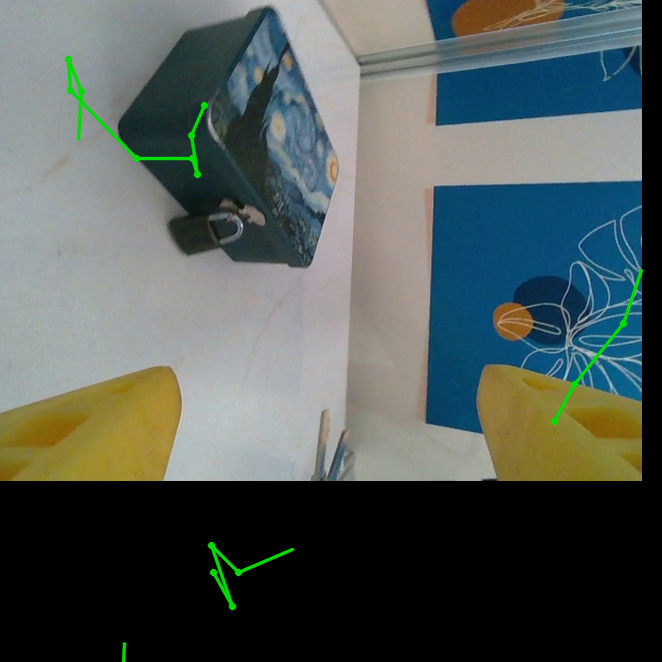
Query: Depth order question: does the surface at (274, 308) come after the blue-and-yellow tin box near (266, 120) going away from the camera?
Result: Yes.
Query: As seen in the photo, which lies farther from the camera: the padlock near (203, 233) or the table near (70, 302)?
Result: My answer is the padlock.
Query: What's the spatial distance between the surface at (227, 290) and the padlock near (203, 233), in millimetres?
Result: It's about 86 mm.
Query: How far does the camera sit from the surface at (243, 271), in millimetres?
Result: Estimated at 386 mm.
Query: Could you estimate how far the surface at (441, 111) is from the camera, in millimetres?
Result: About 713 mm.
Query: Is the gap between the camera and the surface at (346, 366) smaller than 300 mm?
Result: No.
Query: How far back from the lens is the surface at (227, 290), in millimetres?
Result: It's 363 mm away.
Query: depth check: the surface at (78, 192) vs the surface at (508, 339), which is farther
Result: The more distant is the surface at (508, 339).
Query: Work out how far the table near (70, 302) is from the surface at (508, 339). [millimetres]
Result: Straight line: 628 mm.
